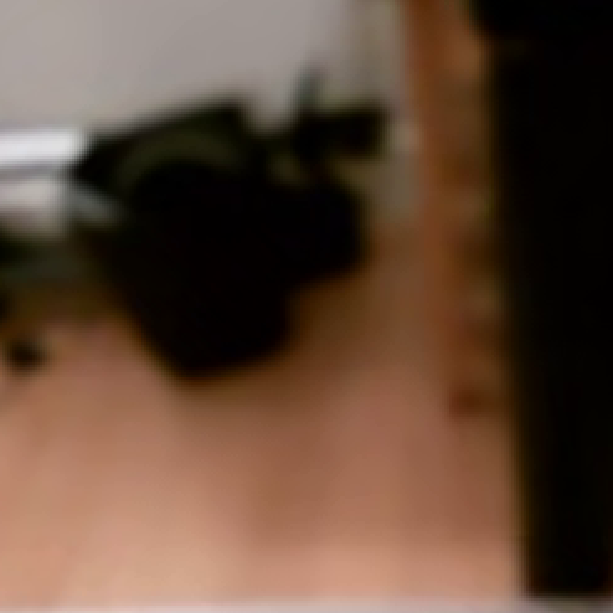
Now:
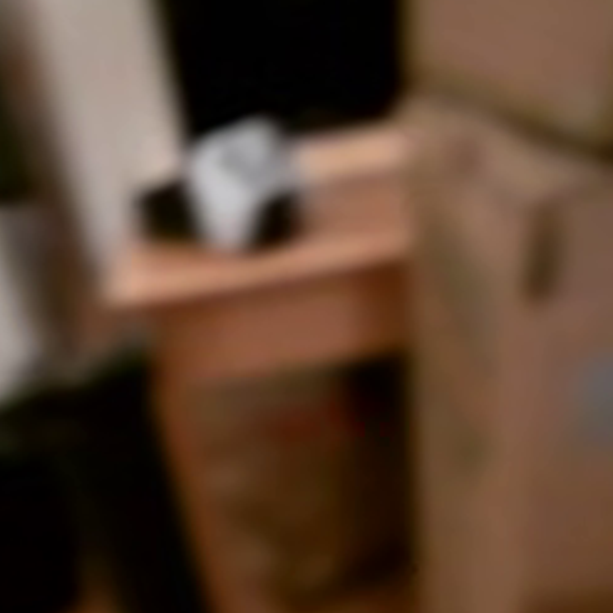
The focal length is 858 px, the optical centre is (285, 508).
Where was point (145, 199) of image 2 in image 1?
out of view
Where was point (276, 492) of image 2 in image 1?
hidden
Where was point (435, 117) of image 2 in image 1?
out of view
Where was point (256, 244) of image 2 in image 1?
out of view
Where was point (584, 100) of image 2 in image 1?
out of view
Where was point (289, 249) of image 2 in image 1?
out of view
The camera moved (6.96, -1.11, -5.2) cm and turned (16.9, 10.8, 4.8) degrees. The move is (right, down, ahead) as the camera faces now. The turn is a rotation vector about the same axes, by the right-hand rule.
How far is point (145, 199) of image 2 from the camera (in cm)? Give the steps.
In image 1: out of view, so can't triangulate
Depth by eye ≈ 95.7 cm
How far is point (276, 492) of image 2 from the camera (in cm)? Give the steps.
In image 1: hidden, so can't triangulate
Depth by eye ≈ 104.2 cm
